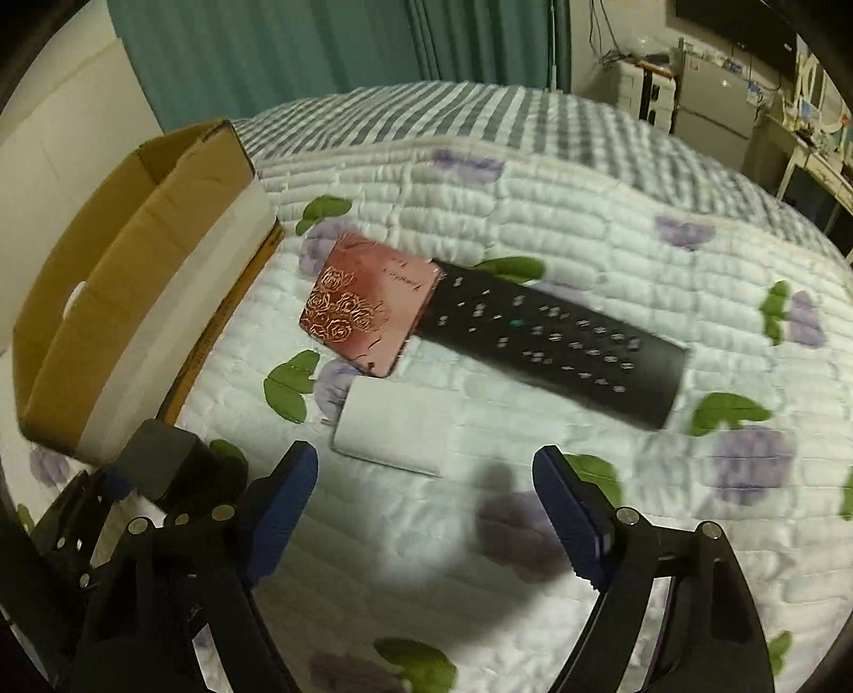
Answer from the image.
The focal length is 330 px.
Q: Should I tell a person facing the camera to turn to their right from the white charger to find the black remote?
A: no
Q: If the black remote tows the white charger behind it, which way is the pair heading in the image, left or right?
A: right
